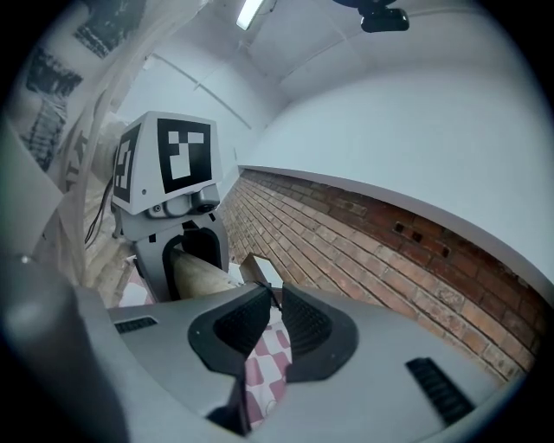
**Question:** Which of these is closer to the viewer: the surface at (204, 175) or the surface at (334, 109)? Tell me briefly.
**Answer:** Pretty sure it's the surface at (204, 175).

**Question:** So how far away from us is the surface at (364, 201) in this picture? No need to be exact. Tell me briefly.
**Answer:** Estimated at 54cm.

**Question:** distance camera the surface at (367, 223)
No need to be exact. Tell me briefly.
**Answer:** Approximately 49cm.

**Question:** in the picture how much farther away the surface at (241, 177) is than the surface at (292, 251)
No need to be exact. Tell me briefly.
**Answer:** Roughly 139cm farther from the camera.

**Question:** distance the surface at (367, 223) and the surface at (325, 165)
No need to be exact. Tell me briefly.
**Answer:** Somewhere around 35cm.

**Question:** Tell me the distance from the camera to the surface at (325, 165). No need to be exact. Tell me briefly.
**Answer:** Close to 62cm.

